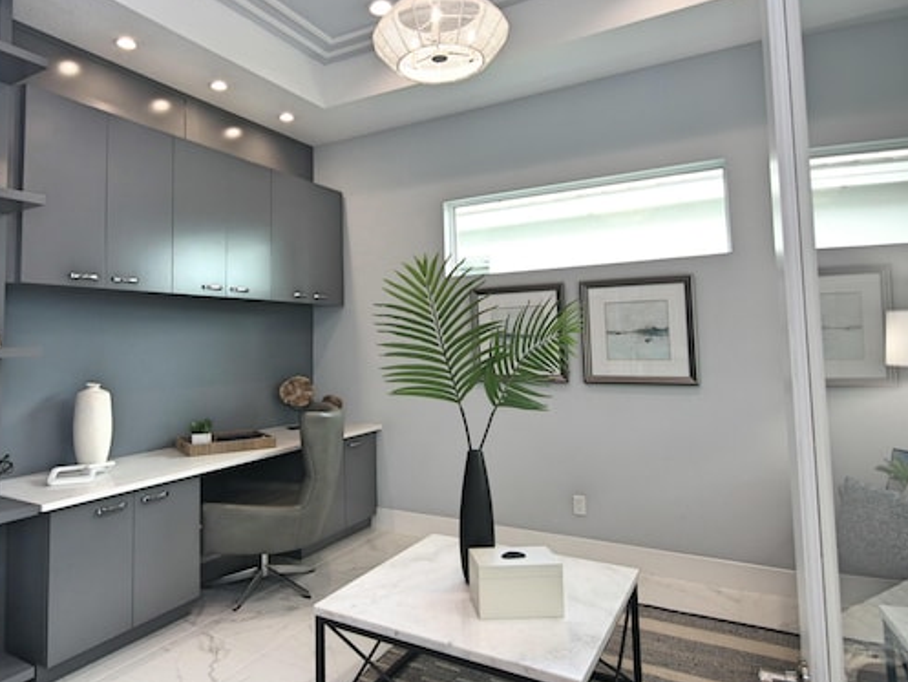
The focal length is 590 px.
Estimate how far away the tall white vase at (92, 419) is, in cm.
277.9
